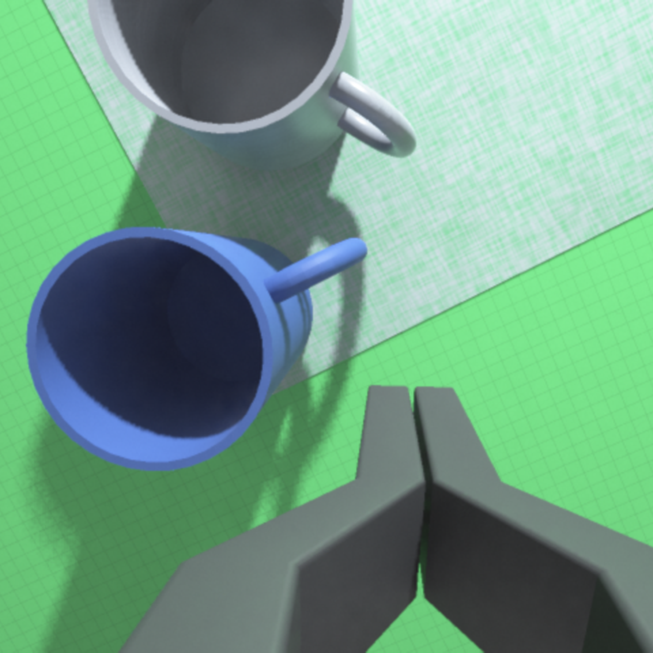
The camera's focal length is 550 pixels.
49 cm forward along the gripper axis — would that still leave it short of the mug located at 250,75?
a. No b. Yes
a
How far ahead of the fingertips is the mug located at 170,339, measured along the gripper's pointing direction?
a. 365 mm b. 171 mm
b
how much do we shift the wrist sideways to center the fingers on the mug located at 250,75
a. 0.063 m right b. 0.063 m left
b
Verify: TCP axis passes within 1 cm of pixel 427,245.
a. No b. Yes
a
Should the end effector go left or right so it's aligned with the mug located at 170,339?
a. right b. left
b
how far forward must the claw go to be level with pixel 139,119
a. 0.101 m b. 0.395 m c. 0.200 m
c
